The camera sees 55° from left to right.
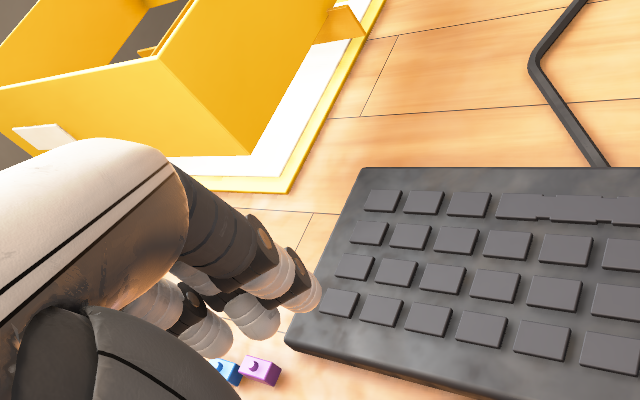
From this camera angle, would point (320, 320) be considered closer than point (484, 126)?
Yes

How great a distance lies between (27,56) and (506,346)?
0.820 meters

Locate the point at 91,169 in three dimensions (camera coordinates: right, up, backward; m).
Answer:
(-0.050, 0.007, -0.133)

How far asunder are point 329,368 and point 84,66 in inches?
28.00

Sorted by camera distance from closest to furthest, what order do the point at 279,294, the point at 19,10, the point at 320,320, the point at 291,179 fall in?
the point at 279,294, the point at 320,320, the point at 291,179, the point at 19,10

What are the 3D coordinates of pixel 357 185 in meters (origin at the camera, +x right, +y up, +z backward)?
(0.036, 0.014, -0.586)

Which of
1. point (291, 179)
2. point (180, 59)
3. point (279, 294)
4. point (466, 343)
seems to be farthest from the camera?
point (291, 179)

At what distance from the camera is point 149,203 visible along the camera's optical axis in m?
0.143

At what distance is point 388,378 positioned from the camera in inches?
18.59

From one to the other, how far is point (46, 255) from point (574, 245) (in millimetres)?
390

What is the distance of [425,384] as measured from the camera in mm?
442

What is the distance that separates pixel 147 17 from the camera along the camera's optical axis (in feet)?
7.437

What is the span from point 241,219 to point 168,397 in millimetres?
116

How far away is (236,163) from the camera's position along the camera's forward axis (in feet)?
2.454

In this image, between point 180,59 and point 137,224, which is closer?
point 137,224

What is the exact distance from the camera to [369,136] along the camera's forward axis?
657mm

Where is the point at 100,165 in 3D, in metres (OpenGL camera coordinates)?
(-0.049, 0.008, -0.137)

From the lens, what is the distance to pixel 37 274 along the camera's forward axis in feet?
0.327

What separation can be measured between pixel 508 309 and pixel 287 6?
1.326 ft

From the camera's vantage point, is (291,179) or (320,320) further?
(291,179)

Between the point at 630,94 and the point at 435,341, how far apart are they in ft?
0.872

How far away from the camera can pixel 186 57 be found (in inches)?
22.11

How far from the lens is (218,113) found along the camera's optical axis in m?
0.592
